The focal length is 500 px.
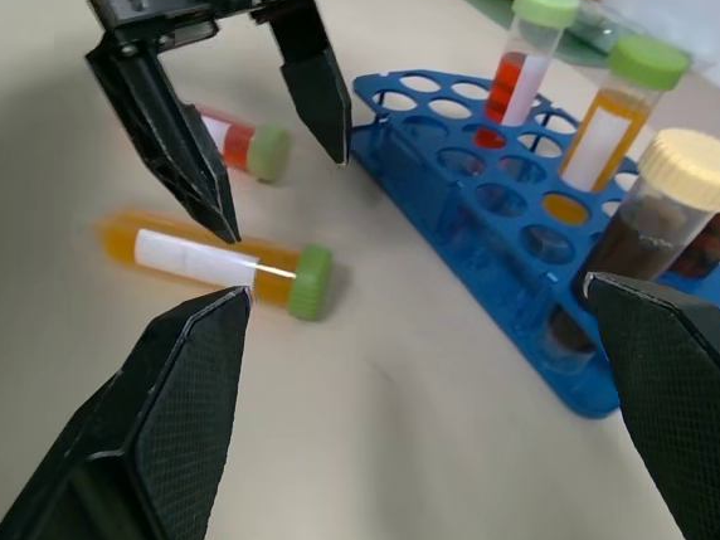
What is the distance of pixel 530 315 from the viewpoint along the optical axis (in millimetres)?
235

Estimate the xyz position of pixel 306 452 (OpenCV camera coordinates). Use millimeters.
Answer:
(-20, 68, 186)

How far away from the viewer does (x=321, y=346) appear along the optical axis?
0.220 m

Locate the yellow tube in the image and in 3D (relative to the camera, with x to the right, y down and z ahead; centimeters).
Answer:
[214, 259], at (-6.3, -0.4, 21.8)

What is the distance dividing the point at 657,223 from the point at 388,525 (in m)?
0.145

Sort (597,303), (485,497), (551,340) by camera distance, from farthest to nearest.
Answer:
(551,340)
(485,497)
(597,303)

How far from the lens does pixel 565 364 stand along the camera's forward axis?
8.88 inches

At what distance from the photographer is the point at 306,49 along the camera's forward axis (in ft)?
0.718

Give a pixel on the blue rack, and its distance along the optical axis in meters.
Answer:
(502, 209), 0.255 meters

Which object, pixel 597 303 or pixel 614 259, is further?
pixel 614 259

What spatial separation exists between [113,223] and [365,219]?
131 millimetres

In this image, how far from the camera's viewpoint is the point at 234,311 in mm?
92

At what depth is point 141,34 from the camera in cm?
16.4

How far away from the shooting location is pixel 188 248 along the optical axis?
8.59 inches

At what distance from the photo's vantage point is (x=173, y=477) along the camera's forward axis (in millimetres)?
65

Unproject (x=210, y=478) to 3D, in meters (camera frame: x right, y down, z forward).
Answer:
(-0.023, 0.032, 0.077)

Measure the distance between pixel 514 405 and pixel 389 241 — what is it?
0.112 metres

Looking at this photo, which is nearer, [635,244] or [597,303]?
[597,303]

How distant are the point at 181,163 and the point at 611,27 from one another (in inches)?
21.94
